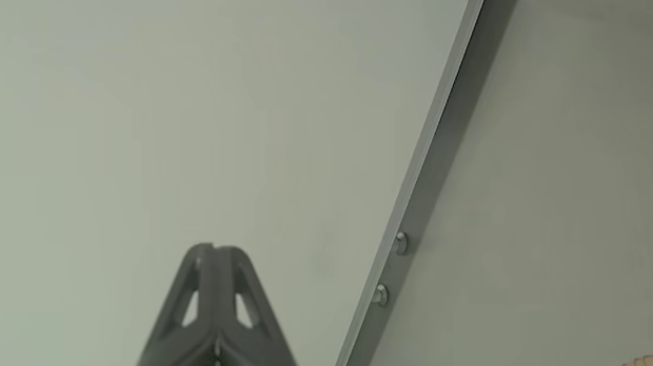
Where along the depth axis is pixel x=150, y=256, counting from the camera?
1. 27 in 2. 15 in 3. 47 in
1. 27 in
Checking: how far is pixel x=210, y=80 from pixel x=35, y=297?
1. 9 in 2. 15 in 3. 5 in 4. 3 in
2. 15 in
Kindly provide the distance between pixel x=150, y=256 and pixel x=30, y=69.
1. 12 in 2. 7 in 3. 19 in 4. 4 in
1. 12 in
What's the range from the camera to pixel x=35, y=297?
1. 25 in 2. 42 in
1. 25 in
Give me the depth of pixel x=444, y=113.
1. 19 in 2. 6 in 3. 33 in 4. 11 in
3. 33 in
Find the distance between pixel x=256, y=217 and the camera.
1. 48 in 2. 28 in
2. 28 in
